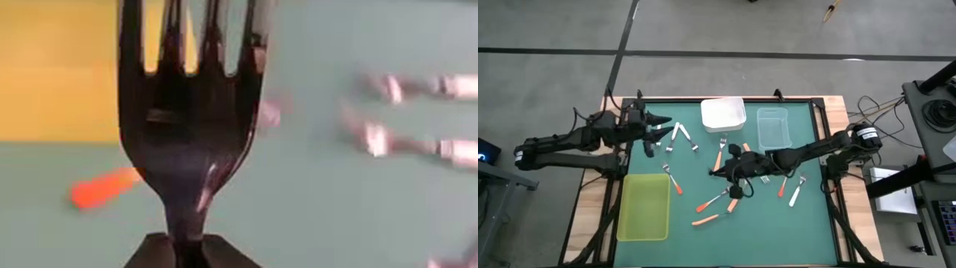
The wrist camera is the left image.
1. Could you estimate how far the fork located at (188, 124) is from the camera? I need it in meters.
~0.102 meters
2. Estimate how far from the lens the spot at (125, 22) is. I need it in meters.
~0.101 meters
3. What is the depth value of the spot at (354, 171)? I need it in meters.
~0.379 meters
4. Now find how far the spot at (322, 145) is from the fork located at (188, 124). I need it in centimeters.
~29.7 centimeters
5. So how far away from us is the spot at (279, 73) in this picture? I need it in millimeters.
~437 millimeters
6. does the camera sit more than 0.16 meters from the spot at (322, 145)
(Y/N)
Y
